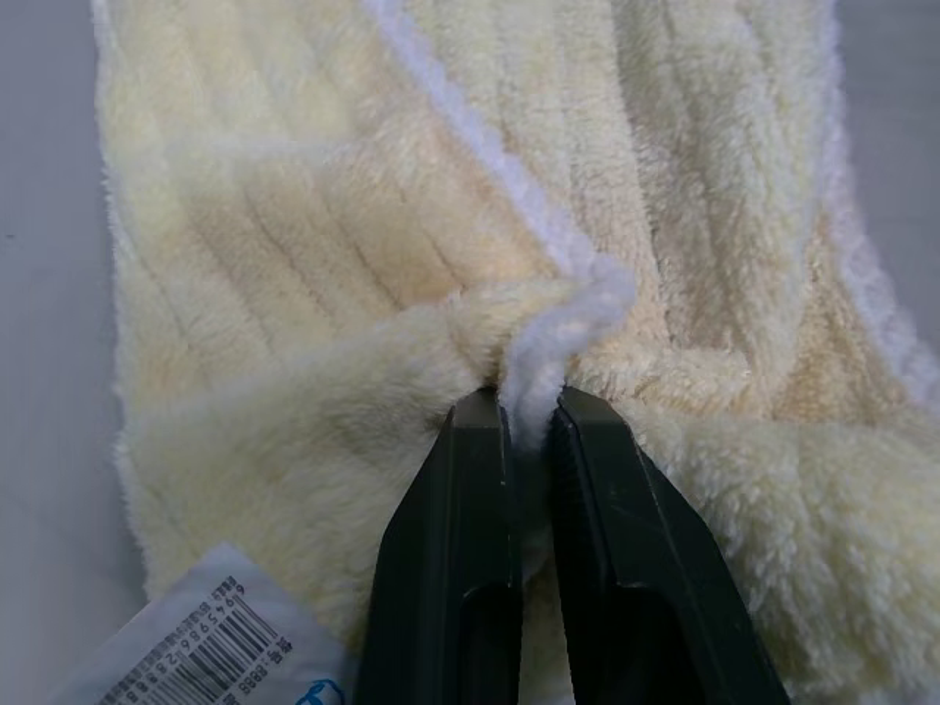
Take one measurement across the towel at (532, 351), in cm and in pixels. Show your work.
Physical size: about 14.1 cm
Opposite edges: (118, 351), (928, 351)
Size in pixels = 928 - 118 = 810 px
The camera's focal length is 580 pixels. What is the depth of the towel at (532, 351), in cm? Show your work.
Depth = focal length * physical size / size in pixels = 580 * 14.1 / 810 = 10.1 cm
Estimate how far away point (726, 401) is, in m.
0.088
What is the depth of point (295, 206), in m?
0.113
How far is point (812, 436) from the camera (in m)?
0.081
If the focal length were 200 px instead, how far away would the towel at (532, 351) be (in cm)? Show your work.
Depth = focal length * physical size / size in pixels = 200 * 14.1 / 810 = 3.5 cm
